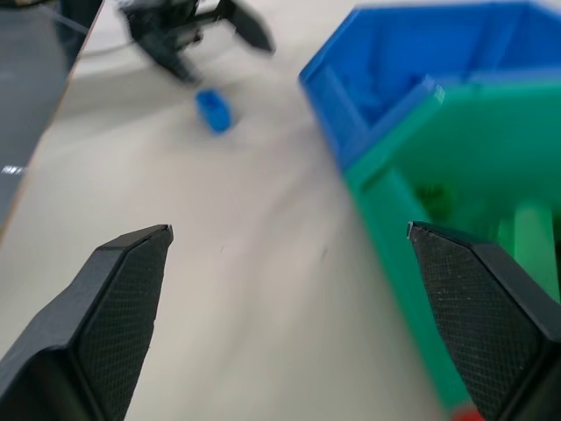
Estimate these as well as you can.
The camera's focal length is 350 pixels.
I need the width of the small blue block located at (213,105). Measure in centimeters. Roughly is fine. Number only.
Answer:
2
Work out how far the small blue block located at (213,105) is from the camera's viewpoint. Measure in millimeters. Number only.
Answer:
269
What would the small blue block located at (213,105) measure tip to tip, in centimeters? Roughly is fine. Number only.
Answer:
4
